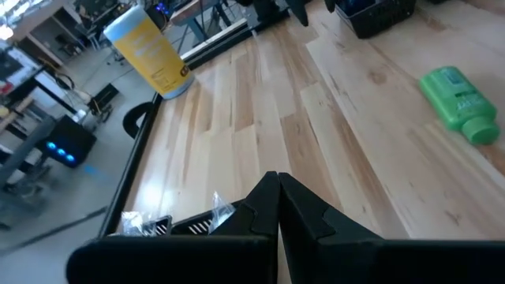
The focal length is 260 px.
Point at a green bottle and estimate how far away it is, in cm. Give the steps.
Pixel: (465, 110)
Edge pixels: (444, 122), (478, 90)
Size in pixels = √((478 - 444)² + (122 - 90)²) = 47 px
Physical size ≈ 4.3 cm
Distance = focal length · physical size / size in pixels = 260 · 4.3 / 47 = 23.8 cm
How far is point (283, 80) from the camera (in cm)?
47.5
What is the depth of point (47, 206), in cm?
292.2
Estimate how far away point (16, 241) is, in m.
2.74
